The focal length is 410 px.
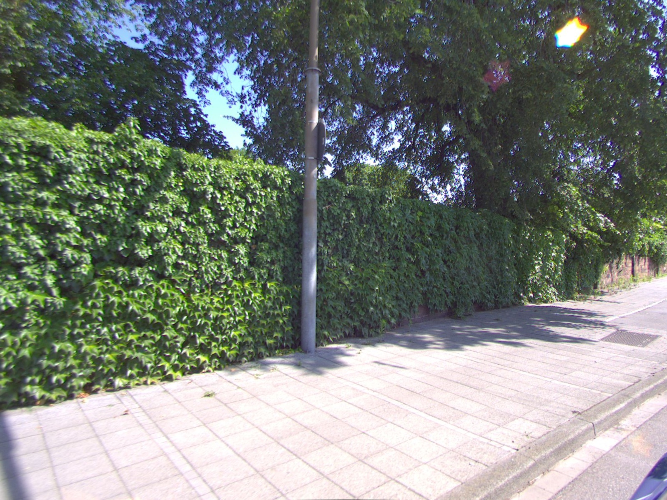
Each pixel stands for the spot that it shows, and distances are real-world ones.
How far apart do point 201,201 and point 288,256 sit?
144 centimetres

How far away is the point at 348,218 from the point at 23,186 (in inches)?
156

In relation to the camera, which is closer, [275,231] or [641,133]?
[275,231]

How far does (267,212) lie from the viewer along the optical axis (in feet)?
17.8

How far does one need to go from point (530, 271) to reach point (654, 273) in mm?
18765

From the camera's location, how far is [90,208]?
13.1 ft

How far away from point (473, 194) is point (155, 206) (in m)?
7.62

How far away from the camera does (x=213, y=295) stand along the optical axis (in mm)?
4946

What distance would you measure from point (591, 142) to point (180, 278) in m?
8.58

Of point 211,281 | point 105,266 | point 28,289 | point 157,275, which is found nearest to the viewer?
point 28,289

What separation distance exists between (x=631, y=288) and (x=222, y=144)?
53.7 feet

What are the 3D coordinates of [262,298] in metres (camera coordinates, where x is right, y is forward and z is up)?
(-0.94, 5.57, -0.62)

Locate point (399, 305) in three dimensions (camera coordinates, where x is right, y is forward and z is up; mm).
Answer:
(1179, 7372, -957)

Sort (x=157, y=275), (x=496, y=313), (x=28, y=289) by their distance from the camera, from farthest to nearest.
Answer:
(x=496, y=313)
(x=157, y=275)
(x=28, y=289)

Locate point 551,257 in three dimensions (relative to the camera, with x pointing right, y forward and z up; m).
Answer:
(6.24, 11.64, -0.20)

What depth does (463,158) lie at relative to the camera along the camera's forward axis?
922cm

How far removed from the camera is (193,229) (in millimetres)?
4823

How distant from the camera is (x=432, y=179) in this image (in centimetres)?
1991

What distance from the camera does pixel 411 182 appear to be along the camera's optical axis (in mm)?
20838

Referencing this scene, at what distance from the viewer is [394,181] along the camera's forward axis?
17.9 metres

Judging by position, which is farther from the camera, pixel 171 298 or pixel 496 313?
pixel 496 313

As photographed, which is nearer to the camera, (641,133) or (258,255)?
(258,255)

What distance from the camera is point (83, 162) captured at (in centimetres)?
396
